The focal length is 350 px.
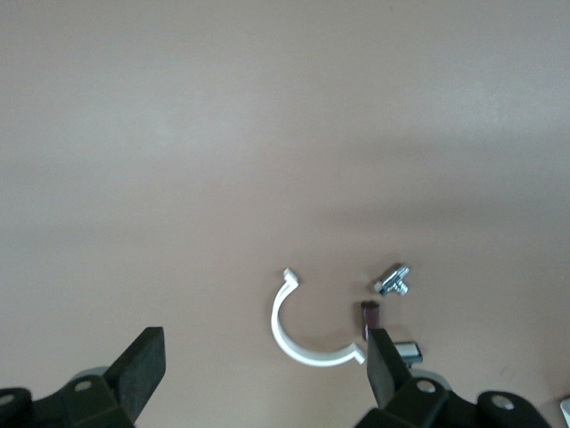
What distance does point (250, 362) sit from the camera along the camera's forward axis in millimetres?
599

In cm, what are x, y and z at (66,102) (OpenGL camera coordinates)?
(-32.8, 17.2, -50.7)

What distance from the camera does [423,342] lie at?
0.58 meters

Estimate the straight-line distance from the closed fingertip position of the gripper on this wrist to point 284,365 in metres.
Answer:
0.47

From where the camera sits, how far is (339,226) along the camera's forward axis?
53.6 centimetres

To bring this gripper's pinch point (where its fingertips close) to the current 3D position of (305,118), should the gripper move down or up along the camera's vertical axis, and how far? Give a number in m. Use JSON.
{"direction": "up", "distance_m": 0.207}

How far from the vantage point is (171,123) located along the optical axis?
50.9 centimetres

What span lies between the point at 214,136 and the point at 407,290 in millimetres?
379

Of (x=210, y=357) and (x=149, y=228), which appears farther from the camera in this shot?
(x=210, y=357)

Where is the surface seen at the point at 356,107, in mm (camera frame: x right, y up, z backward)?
(99, 158, -495)

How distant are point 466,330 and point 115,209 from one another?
60.5 cm

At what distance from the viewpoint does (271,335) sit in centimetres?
58.5

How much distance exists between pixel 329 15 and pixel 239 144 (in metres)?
0.22

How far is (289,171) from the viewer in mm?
519

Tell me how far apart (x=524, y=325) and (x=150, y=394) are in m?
0.63

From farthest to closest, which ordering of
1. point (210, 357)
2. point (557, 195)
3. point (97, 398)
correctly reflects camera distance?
point (210, 357) → point (557, 195) → point (97, 398)

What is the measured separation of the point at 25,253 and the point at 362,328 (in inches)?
22.49

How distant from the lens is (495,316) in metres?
0.56

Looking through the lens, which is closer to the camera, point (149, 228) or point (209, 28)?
point (209, 28)

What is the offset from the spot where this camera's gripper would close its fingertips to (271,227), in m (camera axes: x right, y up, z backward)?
(-0.016, 0.047, -0.377)

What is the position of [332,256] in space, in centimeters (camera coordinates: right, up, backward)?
(7.1, -6.1, -54.9)

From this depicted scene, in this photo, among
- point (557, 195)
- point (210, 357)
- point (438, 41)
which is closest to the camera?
point (438, 41)

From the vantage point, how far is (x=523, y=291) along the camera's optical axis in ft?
1.81

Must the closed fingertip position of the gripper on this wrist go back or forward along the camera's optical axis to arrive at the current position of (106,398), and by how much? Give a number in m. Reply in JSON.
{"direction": "back", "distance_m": 0.057}

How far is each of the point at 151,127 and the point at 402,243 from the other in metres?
0.42

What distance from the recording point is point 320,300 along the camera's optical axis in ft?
1.86

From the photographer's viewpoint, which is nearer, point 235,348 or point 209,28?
point 209,28
